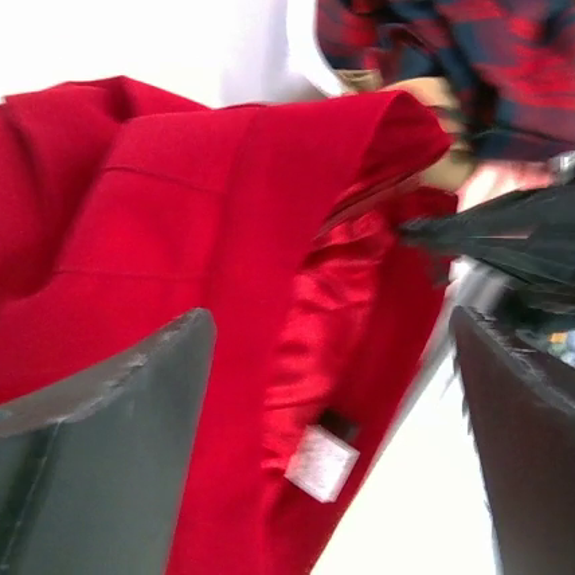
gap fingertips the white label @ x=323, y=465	17 cm
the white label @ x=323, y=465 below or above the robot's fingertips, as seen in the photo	below
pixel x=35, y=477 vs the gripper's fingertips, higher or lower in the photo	lower
